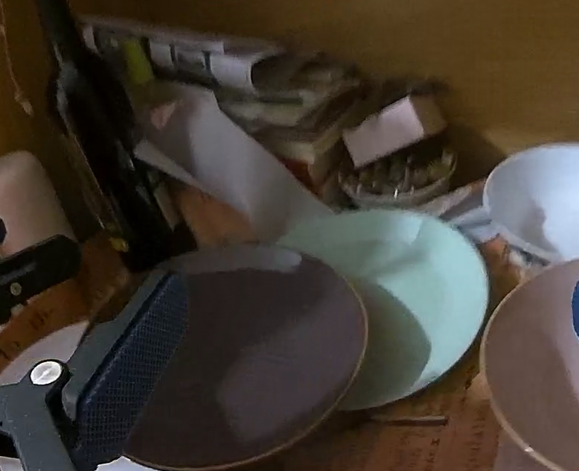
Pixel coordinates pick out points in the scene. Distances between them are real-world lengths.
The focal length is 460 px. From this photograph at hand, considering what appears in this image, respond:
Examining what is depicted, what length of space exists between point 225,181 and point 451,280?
19.6 cm

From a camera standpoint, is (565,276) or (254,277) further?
(254,277)

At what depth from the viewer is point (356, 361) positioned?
0.804ft

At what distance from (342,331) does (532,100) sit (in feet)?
0.855

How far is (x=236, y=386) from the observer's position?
10.71 inches

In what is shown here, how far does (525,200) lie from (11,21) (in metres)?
0.508

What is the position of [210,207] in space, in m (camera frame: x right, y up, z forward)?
(-0.067, 0.022, 0.388)

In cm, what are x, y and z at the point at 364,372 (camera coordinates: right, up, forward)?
(4.3, -8.7, 27.8)

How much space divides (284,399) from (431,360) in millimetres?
91

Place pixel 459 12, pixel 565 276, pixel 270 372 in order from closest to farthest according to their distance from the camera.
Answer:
pixel 565 276
pixel 270 372
pixel 459 12

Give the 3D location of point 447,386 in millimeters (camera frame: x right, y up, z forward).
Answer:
(89, -93, 254)

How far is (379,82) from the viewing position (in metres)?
0.420

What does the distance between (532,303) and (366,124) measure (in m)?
0.207

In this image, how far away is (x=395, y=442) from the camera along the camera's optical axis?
0.766 feet

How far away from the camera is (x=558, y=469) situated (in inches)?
5.55

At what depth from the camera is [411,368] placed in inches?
10.46

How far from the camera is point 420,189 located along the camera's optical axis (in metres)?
0.369

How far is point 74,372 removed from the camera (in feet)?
0.262

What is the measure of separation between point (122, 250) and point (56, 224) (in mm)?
72

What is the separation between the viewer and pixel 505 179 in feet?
1.100

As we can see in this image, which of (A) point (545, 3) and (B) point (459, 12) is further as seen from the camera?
(B) point (459, 12)

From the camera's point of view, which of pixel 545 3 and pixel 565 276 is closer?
pixel 565 276

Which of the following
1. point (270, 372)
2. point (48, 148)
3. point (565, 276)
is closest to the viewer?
point (565, 276)
